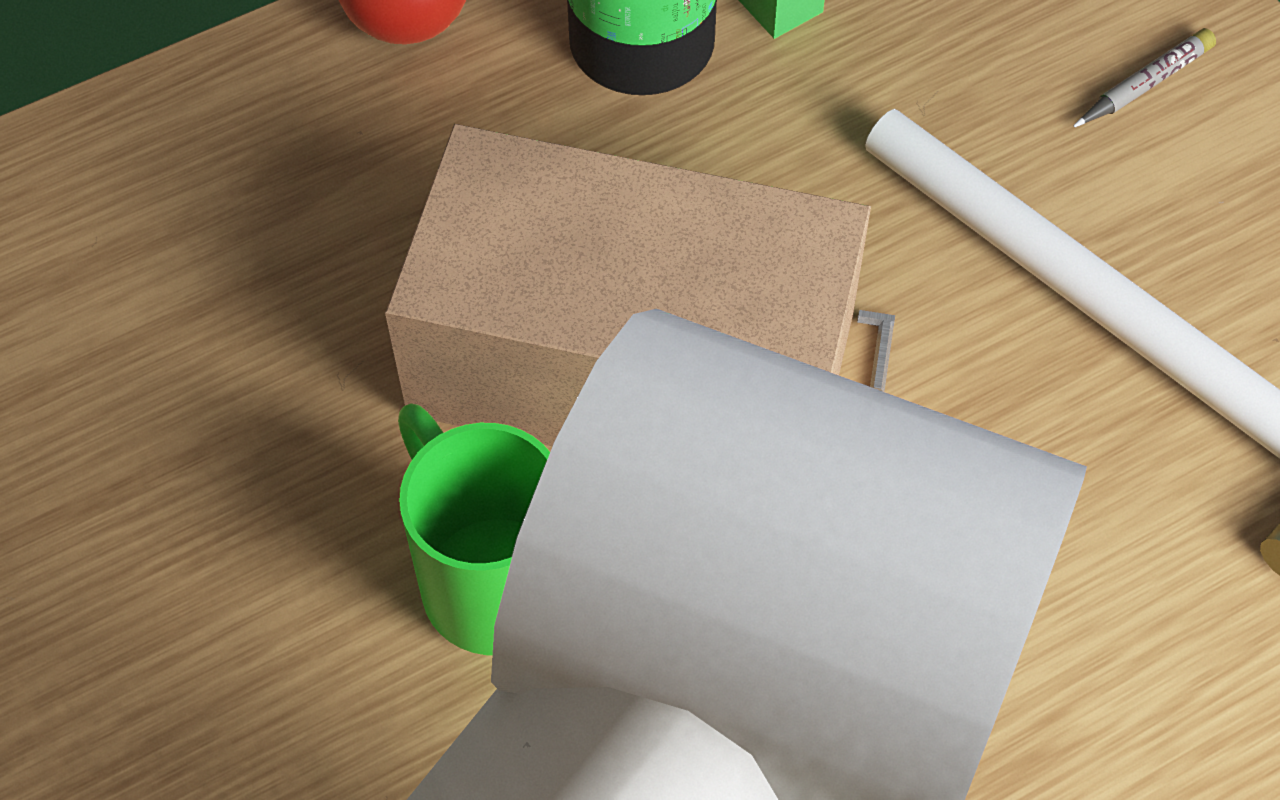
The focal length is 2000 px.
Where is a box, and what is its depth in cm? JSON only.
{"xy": [595, 257], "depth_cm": 86.5}
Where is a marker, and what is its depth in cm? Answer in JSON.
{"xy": [1150, 75], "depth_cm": 101.4}
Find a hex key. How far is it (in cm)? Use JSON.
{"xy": [881, 345], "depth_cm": 94.2}
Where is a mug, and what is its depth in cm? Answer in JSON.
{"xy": [465, 517], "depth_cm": 89.0}
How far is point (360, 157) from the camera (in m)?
1.004
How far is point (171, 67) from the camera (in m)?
1.033
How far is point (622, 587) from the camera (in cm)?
36.1
